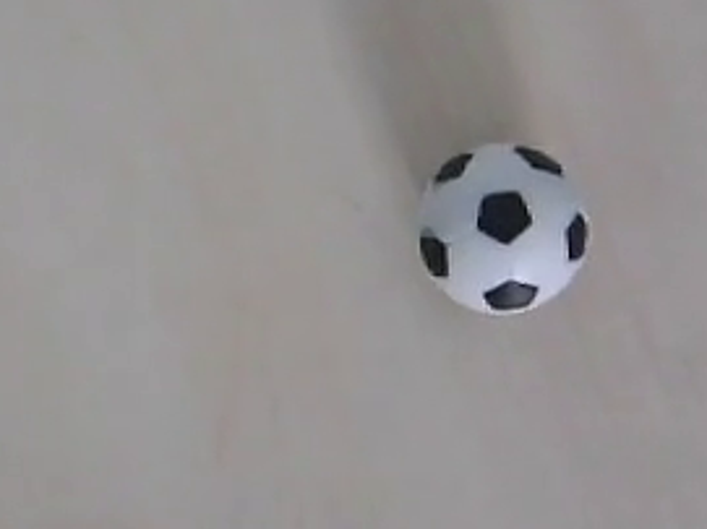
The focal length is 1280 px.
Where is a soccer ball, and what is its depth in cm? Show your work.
Pixel: (504, 222)
Endpoints: (504, 144), (504, 314)
Size in the image = 314 − 144 = 170 px
Physical size ≈ 3.4 cm
Depth = focal length × physical size ÷ size in the image = 1280 × 3.4 ÷ 170 = 25.6 cm
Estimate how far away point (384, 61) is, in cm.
28.5
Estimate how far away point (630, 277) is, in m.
0.283
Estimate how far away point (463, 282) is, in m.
0.256
